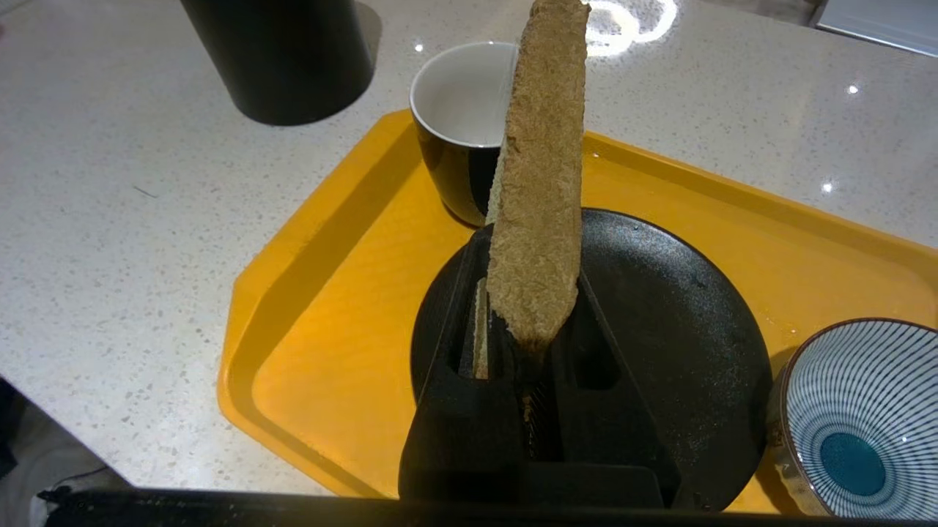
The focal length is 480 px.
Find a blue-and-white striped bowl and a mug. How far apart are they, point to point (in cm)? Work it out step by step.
Blue-and-white striped bowl: at (854, 390), depth ≈ 24.5 cm
Mug: at (460, 88), depth ≈ 30.5 cm
Difference across the image ≈ 27.3 cm
Depth difference = 30.5 - 24.5 = 6.0 cm
Distance = sqrt(difference across the image^2 + depth difference^2) = sqrt(27.3^2 + 6.0^2) = 28.0 cm
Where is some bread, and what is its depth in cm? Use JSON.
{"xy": [536, 189], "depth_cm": 9.4}
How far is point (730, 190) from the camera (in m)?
0.332
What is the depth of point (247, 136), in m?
0.406
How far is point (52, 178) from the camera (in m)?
0.392
